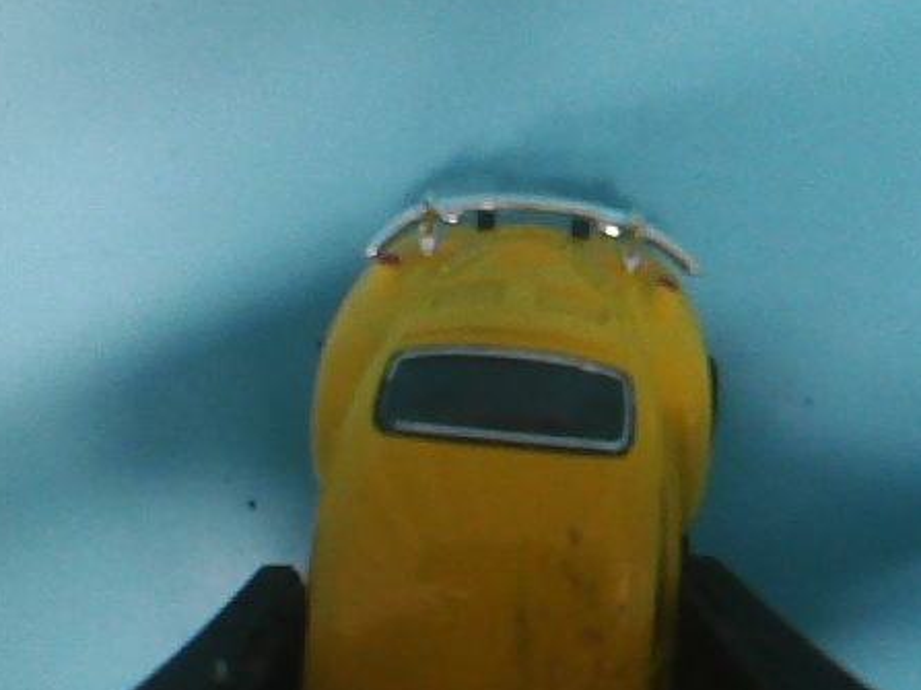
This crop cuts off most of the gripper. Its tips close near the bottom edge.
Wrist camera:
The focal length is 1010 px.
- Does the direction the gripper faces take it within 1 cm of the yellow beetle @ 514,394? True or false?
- false
